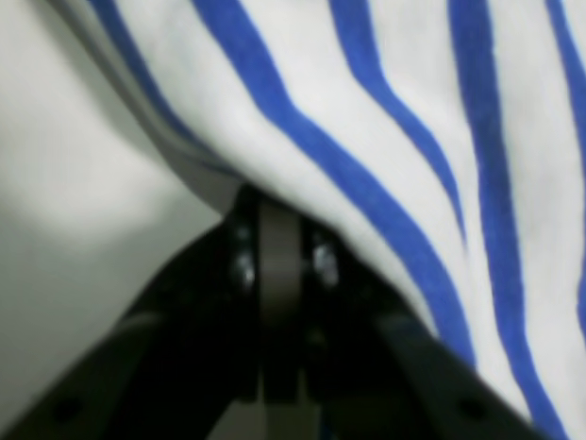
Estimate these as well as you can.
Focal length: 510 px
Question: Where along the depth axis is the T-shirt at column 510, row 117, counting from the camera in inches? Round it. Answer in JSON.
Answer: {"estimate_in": 6}

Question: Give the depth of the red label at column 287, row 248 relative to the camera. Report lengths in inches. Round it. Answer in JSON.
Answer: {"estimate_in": null}

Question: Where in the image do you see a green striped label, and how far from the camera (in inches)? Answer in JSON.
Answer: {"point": null, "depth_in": null}

